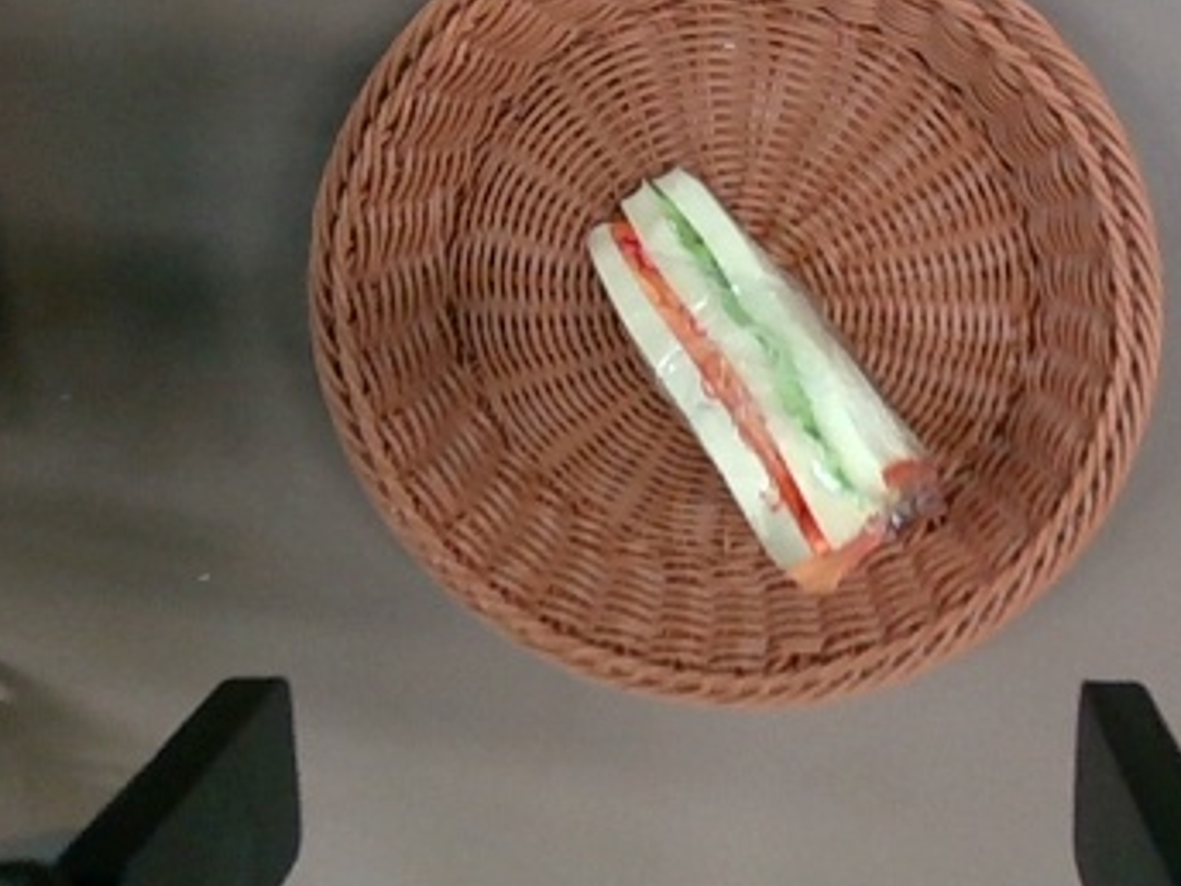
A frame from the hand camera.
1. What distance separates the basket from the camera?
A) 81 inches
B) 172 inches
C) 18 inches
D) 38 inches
C
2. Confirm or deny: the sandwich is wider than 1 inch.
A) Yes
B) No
A
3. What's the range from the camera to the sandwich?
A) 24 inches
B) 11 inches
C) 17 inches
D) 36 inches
C
